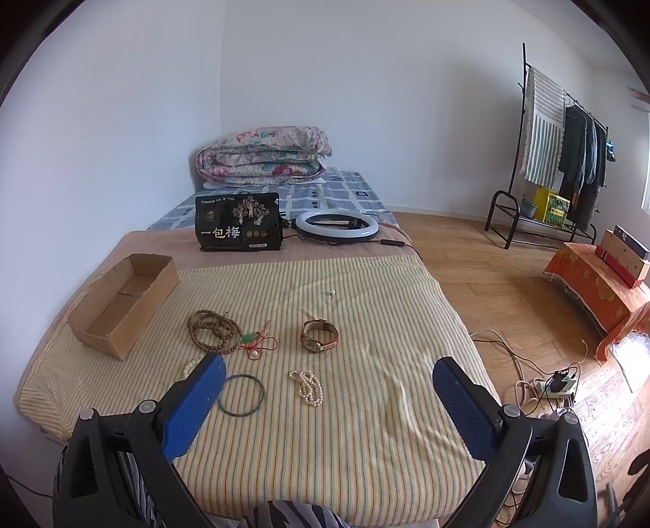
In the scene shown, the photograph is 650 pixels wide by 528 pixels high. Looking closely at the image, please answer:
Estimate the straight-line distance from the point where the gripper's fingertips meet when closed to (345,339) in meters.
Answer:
0.28

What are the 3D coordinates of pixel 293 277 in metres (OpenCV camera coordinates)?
(-0.070, -0.011, 0.536)

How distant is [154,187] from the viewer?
0.86 meters

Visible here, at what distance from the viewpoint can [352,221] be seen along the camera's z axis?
30.47 inches

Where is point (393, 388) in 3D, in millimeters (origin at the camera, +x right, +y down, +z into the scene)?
(95, 150, 324)

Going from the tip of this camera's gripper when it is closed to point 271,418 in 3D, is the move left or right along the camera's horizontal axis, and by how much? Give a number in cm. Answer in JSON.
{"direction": "left", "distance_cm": 7.2}

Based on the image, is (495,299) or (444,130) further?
(444,130)

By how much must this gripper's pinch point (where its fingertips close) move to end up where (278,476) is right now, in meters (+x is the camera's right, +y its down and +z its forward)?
(-0.057, 0.186, 0.090)

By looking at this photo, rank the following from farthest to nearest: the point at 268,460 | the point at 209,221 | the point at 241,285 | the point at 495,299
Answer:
the point at 495,299 > the point at 209,221 > the point at 241,285 > the point at 268,460

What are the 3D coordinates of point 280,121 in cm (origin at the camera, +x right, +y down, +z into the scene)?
(-32.1, -113.3, 147.4)

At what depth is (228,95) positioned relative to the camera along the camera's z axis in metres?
1.31

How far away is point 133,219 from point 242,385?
0.86 metres

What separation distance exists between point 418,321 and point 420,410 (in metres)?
0.18

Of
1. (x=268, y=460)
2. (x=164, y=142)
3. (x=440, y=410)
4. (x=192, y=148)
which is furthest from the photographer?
(x=192, y=148)

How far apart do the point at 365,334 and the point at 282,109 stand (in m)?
1.68

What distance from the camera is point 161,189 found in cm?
91.5

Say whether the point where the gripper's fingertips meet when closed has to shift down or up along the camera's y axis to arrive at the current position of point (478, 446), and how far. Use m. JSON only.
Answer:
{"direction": "down", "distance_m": 0.020}

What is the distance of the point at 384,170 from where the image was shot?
5.645 ft

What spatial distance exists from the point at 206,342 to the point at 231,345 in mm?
47

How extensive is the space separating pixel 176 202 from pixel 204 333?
3.303 feet

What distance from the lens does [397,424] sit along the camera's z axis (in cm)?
27.9

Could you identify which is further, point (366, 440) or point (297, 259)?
point (297, 259)

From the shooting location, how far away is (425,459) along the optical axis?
0.23 meters

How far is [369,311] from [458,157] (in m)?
1.86

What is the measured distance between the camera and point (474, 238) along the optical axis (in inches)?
63.81

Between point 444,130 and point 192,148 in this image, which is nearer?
point 192,148

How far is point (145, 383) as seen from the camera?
0.30 meters
